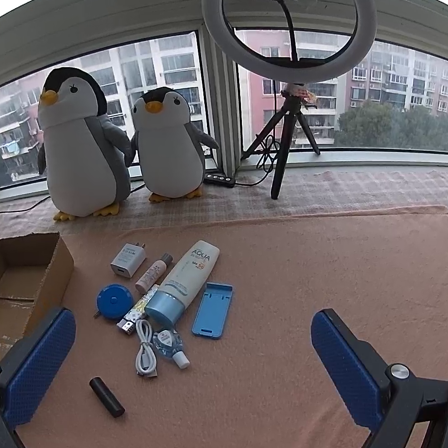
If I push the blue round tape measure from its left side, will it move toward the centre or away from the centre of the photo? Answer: toward the centre
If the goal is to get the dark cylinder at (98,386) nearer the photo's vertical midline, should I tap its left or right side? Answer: left
